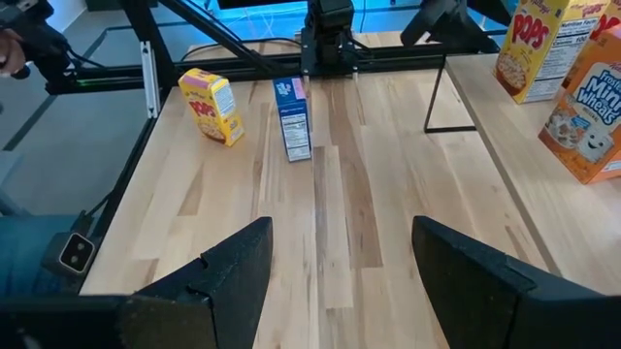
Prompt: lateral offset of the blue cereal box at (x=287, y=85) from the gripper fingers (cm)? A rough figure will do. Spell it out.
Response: five centimetres left

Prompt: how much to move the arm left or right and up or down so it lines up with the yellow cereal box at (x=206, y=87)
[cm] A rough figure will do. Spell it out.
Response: eighteen centimetres left, then one centimetre up

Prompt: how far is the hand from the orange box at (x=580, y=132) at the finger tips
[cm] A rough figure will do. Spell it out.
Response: thirty-one centimetres

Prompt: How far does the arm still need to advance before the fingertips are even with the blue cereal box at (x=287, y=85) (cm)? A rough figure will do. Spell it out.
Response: forty centimetres

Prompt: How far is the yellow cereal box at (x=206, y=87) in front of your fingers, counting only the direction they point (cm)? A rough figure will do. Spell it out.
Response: forty-one centimetres

